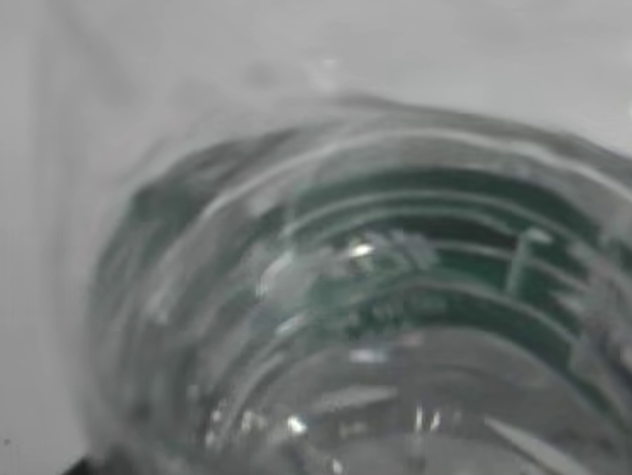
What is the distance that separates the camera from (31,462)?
6.65 inches

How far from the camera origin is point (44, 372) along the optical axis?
184 millimetres

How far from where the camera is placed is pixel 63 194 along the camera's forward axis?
0.230 metres

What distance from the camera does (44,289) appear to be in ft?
0.663

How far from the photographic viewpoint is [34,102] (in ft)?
0.832
